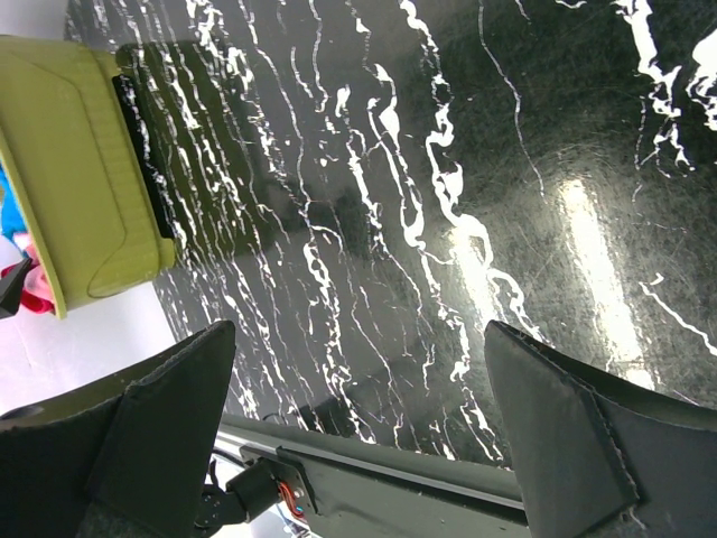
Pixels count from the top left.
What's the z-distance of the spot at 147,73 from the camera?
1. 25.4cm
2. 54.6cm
2. 54.6cm
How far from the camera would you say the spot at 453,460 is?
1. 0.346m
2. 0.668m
1. 0.346m
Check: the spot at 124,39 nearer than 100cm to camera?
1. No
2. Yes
2. Yes
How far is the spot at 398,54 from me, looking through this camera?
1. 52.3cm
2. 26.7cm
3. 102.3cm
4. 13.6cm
2. 26.7cm
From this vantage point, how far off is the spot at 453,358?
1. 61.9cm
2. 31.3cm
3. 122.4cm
2. 31.3cm
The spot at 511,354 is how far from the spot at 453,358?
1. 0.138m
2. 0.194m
2. 0.194m
